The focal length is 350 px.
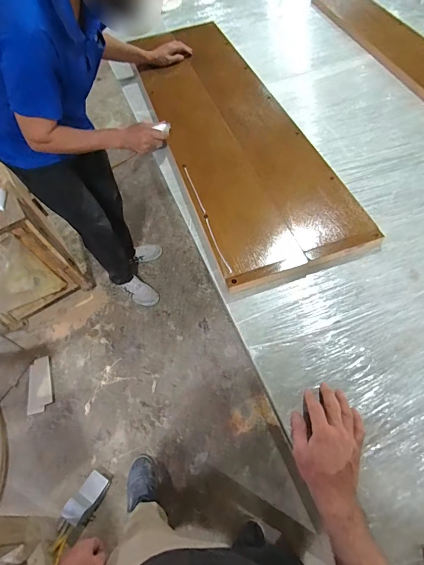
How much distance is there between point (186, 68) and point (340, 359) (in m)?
1.08

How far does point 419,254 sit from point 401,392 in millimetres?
322

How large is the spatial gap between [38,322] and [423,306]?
1.58 m

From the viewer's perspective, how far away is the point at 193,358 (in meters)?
1.51

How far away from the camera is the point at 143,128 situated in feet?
3.06

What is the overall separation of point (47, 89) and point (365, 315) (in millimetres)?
849

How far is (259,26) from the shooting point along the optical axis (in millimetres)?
1426

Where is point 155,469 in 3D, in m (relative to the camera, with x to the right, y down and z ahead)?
(-0.205, 0.676, 1.258)

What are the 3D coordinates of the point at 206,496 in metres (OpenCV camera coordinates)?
(-0.021, 0.758, 1.234)

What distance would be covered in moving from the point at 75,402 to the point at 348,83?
5.163 feet

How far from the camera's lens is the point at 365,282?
2.397ft

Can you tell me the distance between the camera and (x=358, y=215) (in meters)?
0.80

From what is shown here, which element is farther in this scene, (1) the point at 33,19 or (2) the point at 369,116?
(2) the point at 369,116

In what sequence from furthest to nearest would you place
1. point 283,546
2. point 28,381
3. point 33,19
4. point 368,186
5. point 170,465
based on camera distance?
point 28,381
point 170,465
point 283,546
point 368,186
point 33,19

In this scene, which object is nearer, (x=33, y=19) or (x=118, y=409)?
(x=33, y=19)

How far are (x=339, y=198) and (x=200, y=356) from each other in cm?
92.8

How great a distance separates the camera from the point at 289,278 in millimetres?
740

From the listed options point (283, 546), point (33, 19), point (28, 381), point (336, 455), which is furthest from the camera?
point (28, 381)

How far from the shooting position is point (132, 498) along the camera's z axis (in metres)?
1.20

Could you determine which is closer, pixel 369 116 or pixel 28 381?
pixel 369 116

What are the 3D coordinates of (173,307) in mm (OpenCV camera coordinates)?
(-184, 121, 1654)

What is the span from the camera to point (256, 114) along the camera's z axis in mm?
1031

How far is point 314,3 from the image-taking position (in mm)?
1510
